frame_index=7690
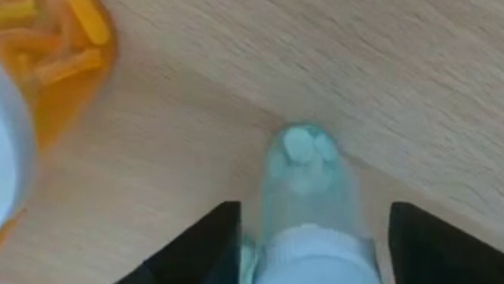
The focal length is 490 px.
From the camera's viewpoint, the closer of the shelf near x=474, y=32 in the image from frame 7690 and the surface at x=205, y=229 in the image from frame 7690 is the surface at x=205, y=229 in the image from frame 7690.
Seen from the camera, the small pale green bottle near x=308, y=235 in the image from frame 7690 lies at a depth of 3.7 inches.
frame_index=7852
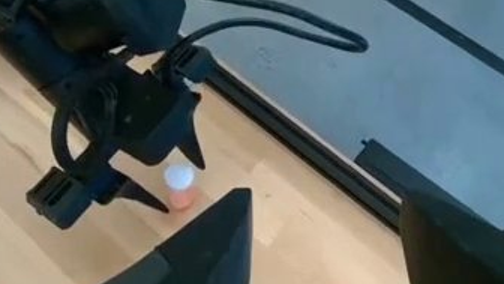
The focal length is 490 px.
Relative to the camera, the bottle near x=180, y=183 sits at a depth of 17.5 inches.
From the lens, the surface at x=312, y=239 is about 19.2 inches away.
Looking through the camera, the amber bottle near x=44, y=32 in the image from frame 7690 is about 5.0 inches away.
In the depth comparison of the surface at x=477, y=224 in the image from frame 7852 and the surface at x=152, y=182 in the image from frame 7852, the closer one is the surface at x=477, y=224 in the image from frame 7852.
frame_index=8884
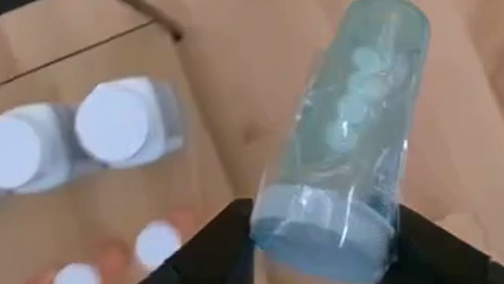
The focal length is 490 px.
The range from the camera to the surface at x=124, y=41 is 13.5 inches.
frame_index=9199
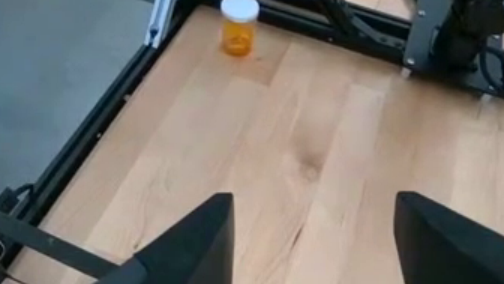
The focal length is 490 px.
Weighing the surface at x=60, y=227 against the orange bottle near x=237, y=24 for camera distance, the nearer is the surface at x=60, y=227.
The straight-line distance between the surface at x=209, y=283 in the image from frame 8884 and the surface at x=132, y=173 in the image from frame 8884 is 11.4 inches.
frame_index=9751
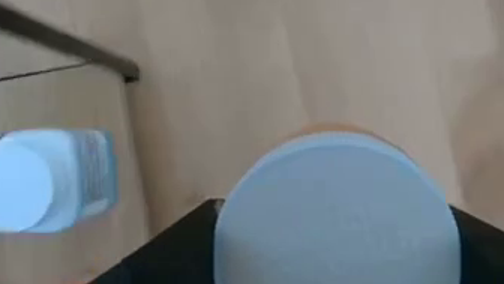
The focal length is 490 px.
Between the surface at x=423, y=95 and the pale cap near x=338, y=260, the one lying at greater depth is the surface at x=423, y=95.
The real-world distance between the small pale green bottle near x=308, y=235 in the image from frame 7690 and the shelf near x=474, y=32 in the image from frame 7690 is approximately 3.2 inches.
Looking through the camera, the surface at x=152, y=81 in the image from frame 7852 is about 13.8 inches away.
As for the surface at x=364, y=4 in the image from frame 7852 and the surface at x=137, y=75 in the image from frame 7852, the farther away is the surface at x=364, y=4 in the image from frame 7852.
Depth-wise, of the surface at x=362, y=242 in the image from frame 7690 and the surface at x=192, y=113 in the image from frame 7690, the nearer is the surface at x=362, y=242 in the image from frame 7690.
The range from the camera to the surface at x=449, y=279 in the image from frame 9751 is 3.3 inches.
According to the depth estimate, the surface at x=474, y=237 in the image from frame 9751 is 3.1 inches from the camera.
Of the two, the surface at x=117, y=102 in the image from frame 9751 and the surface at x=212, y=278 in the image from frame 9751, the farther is the surface at x=117, y=102 in the image from frame 9751.
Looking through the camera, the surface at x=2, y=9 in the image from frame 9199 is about 73.4 inches away.
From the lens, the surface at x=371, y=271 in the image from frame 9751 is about 3.4 inches away.
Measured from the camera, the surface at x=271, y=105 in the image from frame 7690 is 5.9 inches away.
